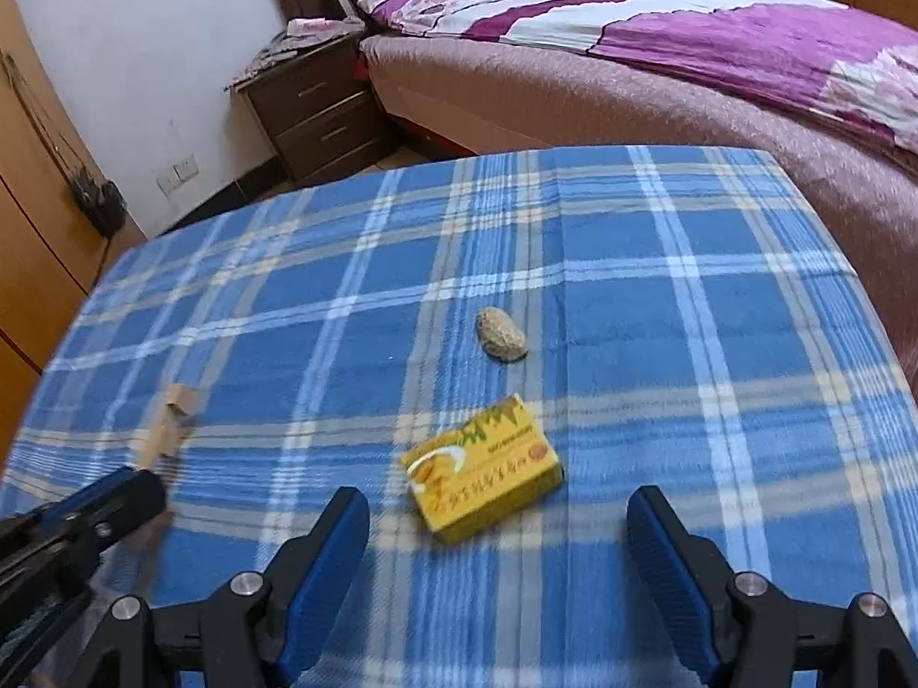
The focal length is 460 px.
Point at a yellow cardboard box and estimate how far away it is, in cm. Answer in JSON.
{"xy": [484, 469], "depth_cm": 12.5}
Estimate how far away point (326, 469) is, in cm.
15.3
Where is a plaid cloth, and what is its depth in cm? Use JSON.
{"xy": [681, 321], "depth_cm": 16.3}
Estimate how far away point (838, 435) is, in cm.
12.2
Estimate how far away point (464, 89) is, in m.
0.922
